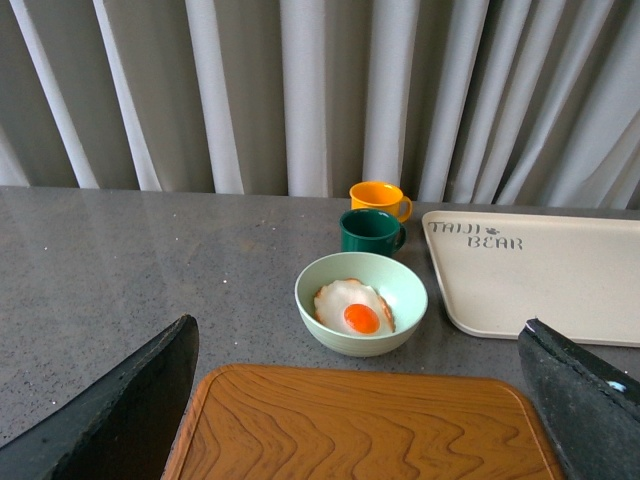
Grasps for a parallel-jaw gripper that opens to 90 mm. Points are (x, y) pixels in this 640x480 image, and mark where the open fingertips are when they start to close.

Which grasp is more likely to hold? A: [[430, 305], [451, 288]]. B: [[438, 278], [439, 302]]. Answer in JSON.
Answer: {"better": "A", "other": "too_narrow"}

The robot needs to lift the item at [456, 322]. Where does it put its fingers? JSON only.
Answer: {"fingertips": [[426, 291], [450, 287]]}

